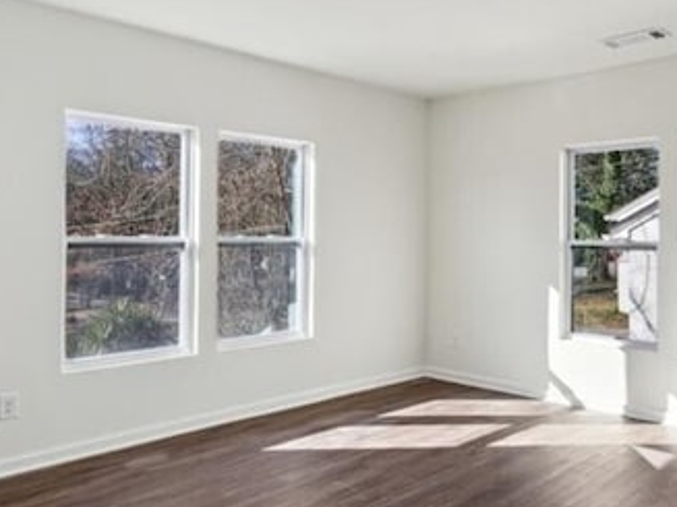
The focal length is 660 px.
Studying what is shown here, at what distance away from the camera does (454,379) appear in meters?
5.77

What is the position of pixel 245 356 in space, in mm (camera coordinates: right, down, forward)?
(-622, 729, 4878)

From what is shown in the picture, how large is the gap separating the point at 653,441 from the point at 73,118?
13.2ft

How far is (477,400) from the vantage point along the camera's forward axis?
5101 mm

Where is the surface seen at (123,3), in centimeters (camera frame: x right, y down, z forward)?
(-115, -138, 383)

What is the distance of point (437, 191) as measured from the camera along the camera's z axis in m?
5.91

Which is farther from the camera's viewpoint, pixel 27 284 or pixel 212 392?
pixel 212 392

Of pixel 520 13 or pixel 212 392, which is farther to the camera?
pixel 212 392

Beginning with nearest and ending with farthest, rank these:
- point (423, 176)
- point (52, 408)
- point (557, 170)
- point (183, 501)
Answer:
point (183, 501) < point (52, 408) < point (557, 170) < point (423, 176)

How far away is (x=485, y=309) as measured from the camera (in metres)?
5.52

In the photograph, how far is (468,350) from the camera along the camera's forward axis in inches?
223

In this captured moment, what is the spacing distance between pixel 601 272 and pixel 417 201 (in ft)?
6.03

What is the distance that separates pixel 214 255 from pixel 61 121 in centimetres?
124

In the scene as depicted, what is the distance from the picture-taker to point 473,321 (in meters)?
5.63

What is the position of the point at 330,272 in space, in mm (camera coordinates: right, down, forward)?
(-35, 146, 5341)

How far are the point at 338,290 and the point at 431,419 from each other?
1.32 m

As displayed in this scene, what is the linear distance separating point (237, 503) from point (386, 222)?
9.61 feet

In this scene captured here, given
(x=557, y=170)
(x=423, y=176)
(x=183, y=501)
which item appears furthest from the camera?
(x=423, y=176)

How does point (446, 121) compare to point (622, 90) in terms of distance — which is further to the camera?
point (446, 121)

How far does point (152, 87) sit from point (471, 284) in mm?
2941

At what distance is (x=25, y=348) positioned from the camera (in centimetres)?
398

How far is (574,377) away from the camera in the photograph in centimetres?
486

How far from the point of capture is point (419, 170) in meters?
5.95
